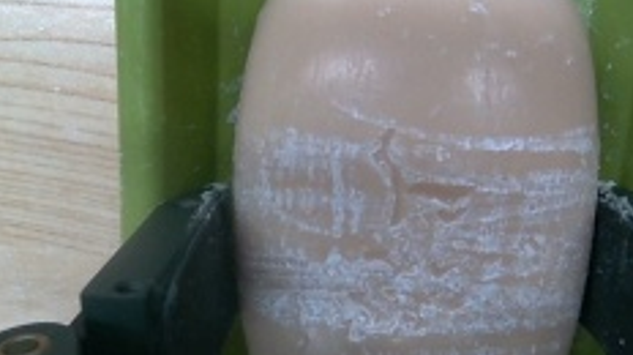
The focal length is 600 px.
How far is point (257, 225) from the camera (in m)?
0.079
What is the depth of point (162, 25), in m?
0.097
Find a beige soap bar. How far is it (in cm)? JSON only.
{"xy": [416, 148], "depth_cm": 7.2}
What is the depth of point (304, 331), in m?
0.080
